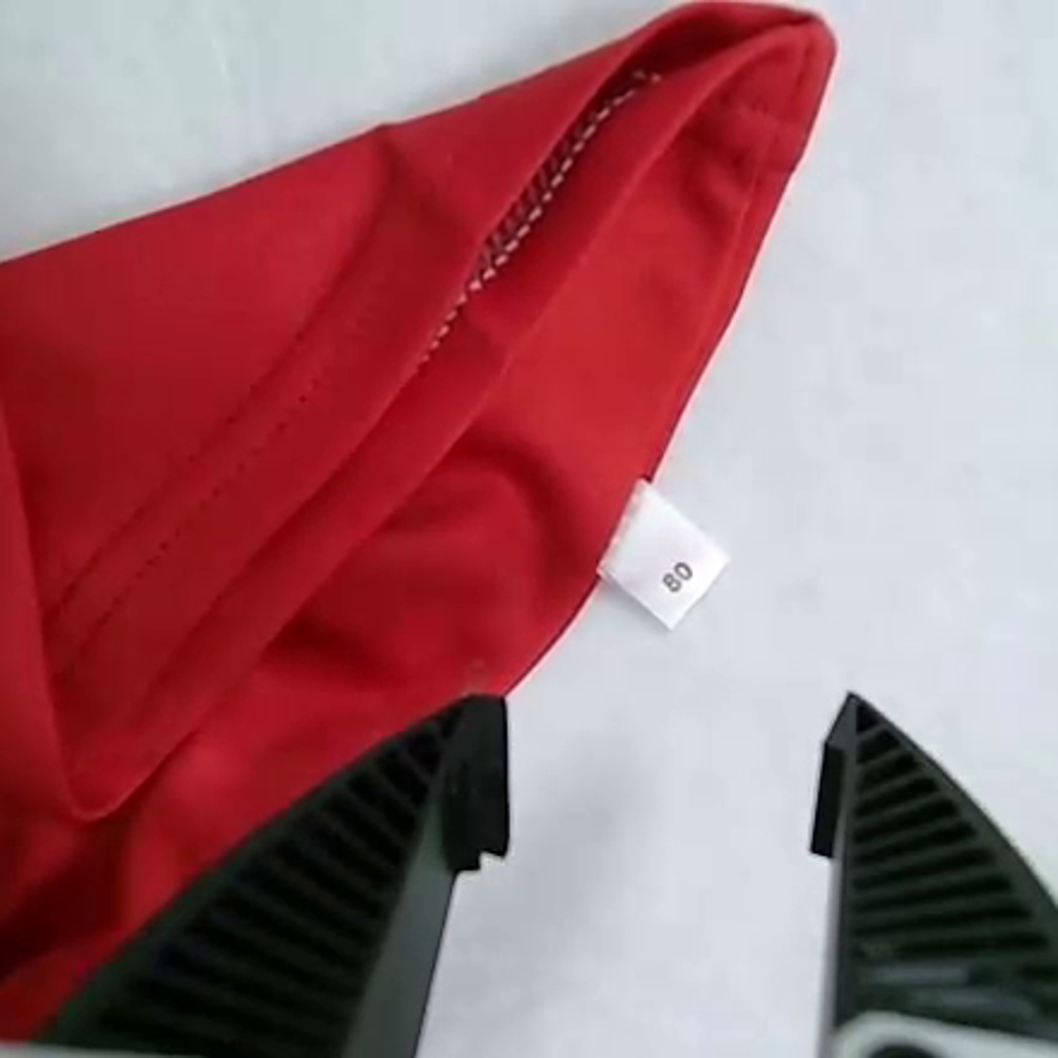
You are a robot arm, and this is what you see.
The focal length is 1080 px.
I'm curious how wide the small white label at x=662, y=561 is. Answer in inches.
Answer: I'd say 0.6 inches.
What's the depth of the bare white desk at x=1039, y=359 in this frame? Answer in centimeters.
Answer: About 15.3 centimeters from the camera.
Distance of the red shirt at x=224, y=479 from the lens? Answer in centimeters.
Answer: It's about 15.0 centimeters away.
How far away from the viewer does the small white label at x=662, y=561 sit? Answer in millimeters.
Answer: Its depth is about 160 millimeters.
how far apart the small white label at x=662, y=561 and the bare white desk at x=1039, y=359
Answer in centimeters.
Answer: Around 6.0 centimeters, point to point.
